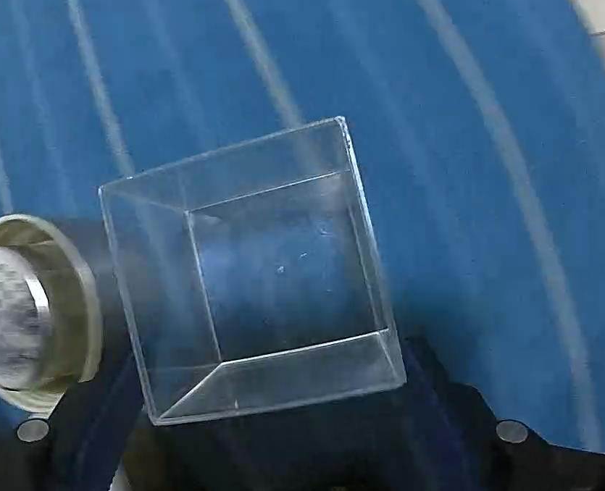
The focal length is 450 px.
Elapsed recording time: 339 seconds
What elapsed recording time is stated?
339 seconds
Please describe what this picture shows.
A transparent square container is seen from above between dark gripper fingers, over a blue surface with pale stripes, with a cream-rimmed round object partly visible at the left.
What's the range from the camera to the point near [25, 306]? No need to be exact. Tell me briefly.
Roughly 116 millimeters from the viewpoint.
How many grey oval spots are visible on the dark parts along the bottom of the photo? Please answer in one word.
Two
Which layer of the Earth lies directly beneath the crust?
The mantle
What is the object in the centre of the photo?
It is a clear, square, open container.
